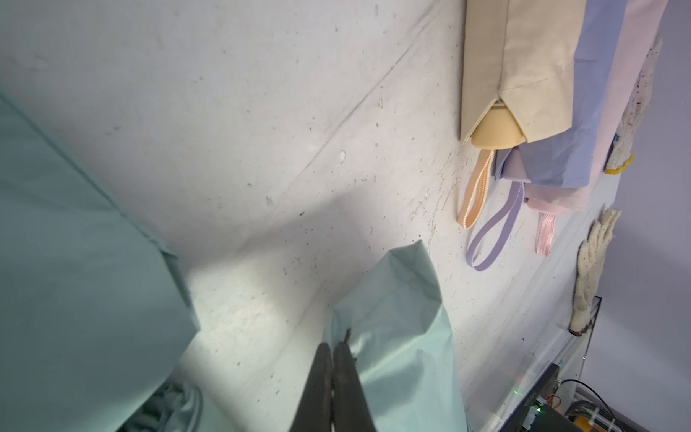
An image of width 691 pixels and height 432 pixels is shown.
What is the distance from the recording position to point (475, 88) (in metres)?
0.15

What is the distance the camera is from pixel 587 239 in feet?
1.37

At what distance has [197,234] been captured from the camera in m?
0.10

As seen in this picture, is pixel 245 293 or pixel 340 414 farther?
pixel 245 293

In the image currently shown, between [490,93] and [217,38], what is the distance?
0.14 metres

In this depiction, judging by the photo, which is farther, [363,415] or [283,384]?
[283,384]

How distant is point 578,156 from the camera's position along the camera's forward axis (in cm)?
18.0

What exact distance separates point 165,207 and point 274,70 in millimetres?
62

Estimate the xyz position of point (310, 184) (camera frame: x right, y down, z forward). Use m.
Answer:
(-0.016, -0.014, 0.119)

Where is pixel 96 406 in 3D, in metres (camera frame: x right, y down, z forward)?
(-0.069, 0.050, 0.070)

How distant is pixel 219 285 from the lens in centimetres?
10.7

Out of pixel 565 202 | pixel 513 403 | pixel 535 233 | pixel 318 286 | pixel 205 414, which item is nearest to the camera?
pixel 205 414

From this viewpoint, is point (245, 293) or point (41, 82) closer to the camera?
point (41, 82)

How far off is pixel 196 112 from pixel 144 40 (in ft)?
0.07

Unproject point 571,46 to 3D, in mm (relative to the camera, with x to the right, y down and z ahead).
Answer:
(123, -87, 144)

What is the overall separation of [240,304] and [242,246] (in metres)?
0.03

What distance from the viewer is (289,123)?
106 mm

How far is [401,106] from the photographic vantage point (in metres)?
0.14

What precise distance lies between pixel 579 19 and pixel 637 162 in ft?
1.69

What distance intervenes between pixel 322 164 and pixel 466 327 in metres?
0.22

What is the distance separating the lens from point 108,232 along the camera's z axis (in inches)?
2.80

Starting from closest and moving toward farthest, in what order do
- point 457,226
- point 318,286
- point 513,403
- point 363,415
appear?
point 363,415 → point 318,286 → point 457,226 → point 513,403

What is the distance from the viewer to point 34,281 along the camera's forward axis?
60 millimetres
